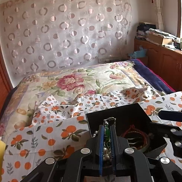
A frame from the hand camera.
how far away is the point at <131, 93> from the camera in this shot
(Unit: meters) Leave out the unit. 0.79
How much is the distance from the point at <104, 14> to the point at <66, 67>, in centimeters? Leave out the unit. 115
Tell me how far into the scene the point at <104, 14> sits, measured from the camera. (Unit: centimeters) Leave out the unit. 165
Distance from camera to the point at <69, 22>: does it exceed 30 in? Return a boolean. true
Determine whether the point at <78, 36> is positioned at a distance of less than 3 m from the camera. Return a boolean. true
